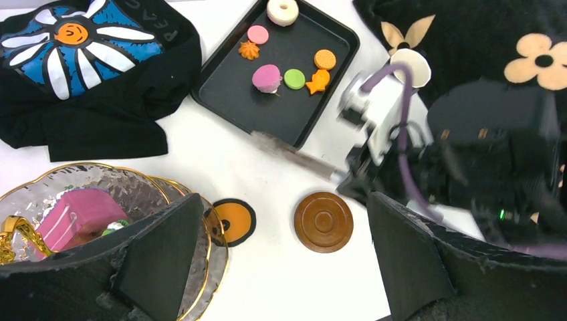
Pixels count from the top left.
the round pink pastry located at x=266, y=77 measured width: 5.6 centimetres.
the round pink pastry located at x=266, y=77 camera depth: 55.1 centimetres.
